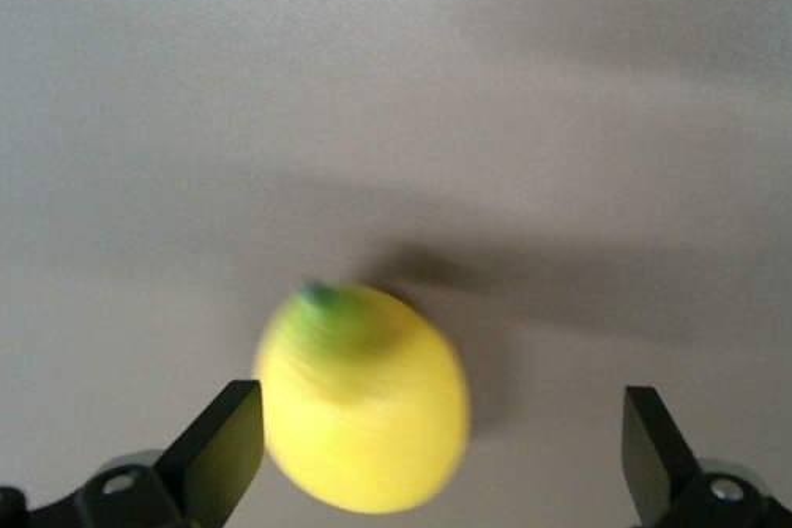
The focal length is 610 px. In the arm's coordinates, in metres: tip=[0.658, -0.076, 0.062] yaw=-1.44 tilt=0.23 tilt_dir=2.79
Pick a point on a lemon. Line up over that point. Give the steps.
Lemon: at (363, 386)
Going straight down, the gripper lands at: (454, 378)
Offset right in the picture ≈ -0.022 m
Offset up in the picture ≈ 0.006 m
Picture right, in the arm's axes = (cos(yaw), sin(yaw)) = (cos(-1.44), sin(-1.44)) = (0.130, -0.991)
Picture up, in the arm's axes = (-sin(yaw), cos(yaw)) = (0.991, 0.130)
Move = offset right × picture right + offset up × picture up = -0.022 × (0.130, -0.991) + 0.006 × (0.991, 0.130) = (0.003, 0.023) m
Target = tip + move = (0.658, -0.076) + (0.003, 0.023) = (0.661, -0.053) m
Length of the move = √(0.003² + 0.023²) = 0.023 m
Lined up already (within 0.02 m)? 0.023 ≥ 0.02, so no
